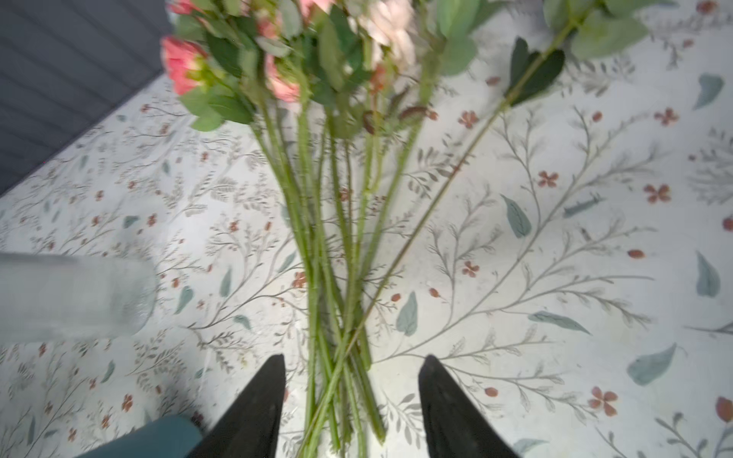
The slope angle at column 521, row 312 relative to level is 0 degrees.
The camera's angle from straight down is 21 degrees.
